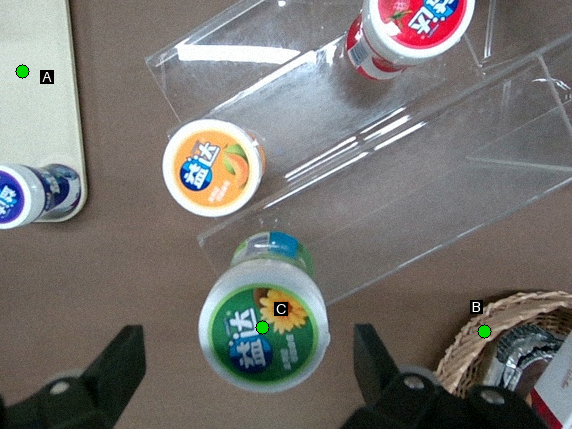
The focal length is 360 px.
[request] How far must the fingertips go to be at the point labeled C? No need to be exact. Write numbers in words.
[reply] one centimetre
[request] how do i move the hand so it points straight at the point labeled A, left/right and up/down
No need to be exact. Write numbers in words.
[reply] twenty-five centimetres left, then sixteen centimetres up
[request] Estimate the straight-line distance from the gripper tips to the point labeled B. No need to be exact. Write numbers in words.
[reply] twenty-eight centimetres
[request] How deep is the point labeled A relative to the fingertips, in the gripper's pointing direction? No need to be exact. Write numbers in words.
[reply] twenty-three centimetres
